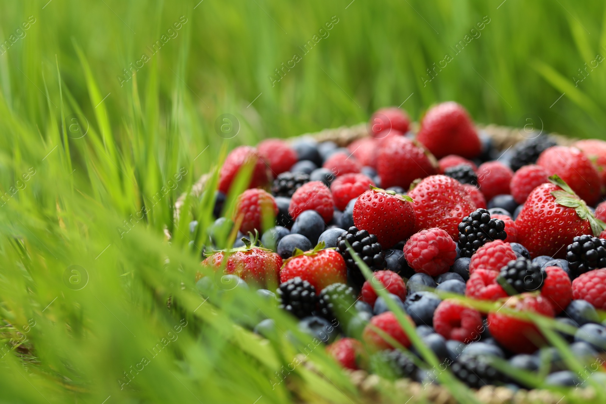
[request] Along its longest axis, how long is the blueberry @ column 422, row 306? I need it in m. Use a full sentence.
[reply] At its longest, the blueberry @ column 422, row 306 measures roughly 0.017 m.
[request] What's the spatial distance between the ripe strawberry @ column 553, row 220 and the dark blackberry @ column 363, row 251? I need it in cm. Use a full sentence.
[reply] Between the ripe strawberry @ column 553, row 220 and the dark blackberry @ column 363, row 251, the distance is 8.0 cm.
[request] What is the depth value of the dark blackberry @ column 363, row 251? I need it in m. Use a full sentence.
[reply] The distance between the lens and the dark blackberry @ column 363, row 251 is 0.291 m.
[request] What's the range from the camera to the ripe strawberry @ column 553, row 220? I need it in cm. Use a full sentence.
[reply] The range from the camera to the ripe strawberry @ column 553, row 220 is 30.1 cm.
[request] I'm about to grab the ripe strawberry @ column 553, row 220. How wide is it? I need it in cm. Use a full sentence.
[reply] The ripe strawberry @ column 553, row 220 has a width of 3.1 cm.
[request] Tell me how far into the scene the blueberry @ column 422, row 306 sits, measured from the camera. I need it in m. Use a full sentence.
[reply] In this image, the depth of the blueberry @ column 422, row 306 is roughly 0.272 m.
